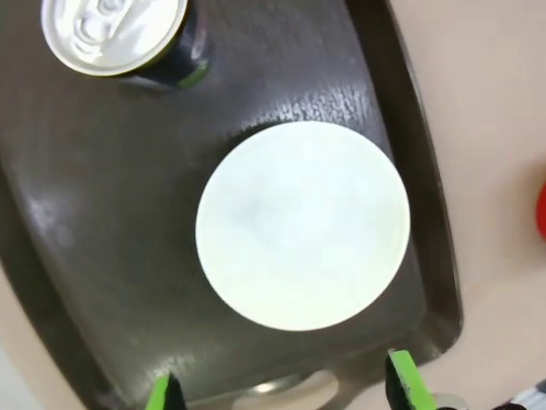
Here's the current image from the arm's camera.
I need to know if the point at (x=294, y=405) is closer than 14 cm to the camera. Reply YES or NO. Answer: NO
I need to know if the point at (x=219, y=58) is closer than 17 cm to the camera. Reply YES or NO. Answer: NO
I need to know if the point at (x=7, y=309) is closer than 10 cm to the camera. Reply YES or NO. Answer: NO
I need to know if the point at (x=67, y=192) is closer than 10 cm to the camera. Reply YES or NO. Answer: NO
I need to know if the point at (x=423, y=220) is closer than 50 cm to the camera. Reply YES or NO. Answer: YES
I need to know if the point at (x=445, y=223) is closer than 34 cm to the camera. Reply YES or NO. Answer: YES
